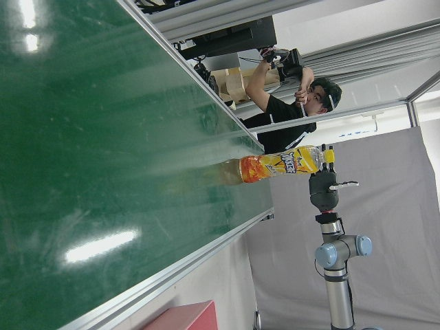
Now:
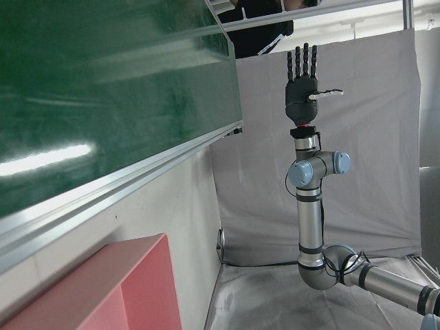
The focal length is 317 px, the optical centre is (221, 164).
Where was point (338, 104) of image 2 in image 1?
[360, 192]
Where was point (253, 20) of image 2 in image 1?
[279, 124]
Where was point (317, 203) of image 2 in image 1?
[344, 283]
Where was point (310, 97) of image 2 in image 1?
[330, 188]
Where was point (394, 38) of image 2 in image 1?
[404, 135]
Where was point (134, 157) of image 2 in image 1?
[208, 240]
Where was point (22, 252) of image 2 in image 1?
[178, 278]
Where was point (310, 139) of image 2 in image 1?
[334, 224]
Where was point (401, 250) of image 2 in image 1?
out of view
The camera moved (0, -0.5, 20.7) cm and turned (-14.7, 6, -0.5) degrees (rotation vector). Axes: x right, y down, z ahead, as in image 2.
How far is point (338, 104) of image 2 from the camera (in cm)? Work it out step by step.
Match in image 1: (360, 192)
Lens distortion: small
With the camera's turn undone = (360, 192) rotated by (14.7, -6, 0.5) degrees = (323, 112)
Disparity in x = 323 - 338 = -15 px
Pixels from centre = 323 - 221 = 102 px
Depth = (focal length * move right - pixels from centre * move ahead) / disparity = (317 * 0 - 102 * 20.7) / (-15) = (0 - 2111.4) / (-15) = -2111.4 / (-15) = 140.8 cm
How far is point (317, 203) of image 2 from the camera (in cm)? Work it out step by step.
Match in image 1: (344, 283)
Lens distortion: small
With the camera's turn undone = (344, 283) rotated by (14.7, -6, 0.5) degrees = (301, 195)
Disparity in x = 301 - 317 = -16 px
Pixels from centre = 301 - 221 = 80 px
Depth = (focal length * move right - pixels from centre * move ahead) / disparity = (317 * 0 - 80 * 20.7) / (-16) = (0 - 1656) / (-16) = -1656 / (-16) = 103.5 cm
